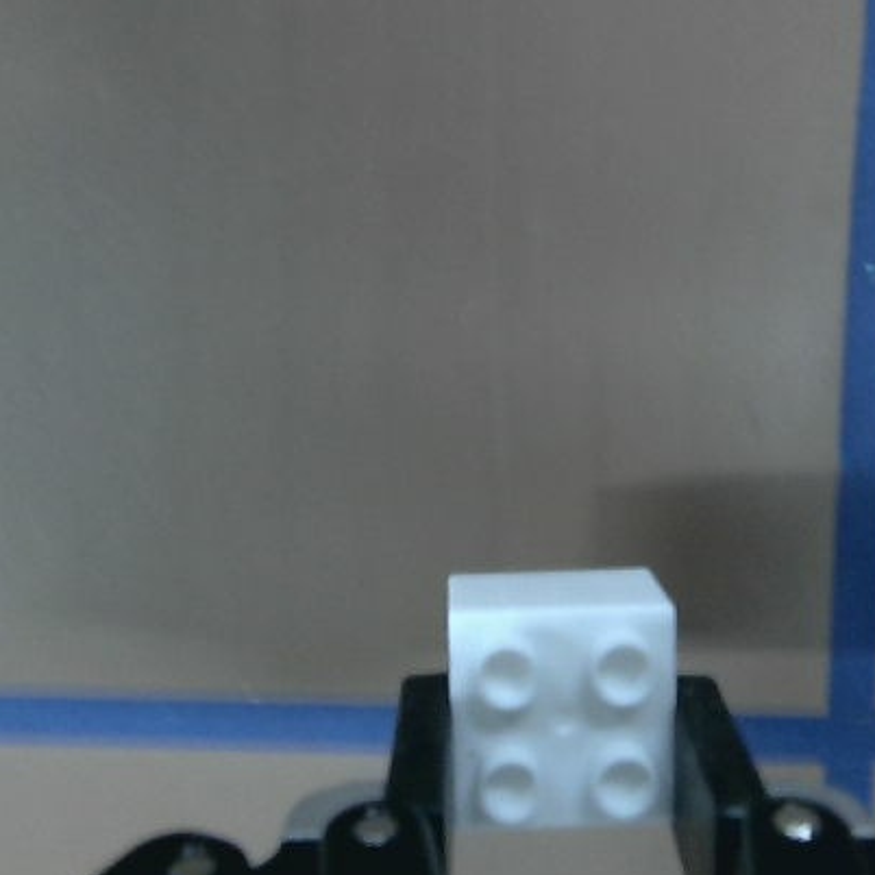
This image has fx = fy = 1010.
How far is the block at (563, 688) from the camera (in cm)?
14.8
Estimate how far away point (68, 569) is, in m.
0.206
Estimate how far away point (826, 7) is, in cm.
19.4
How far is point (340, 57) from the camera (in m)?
0.197
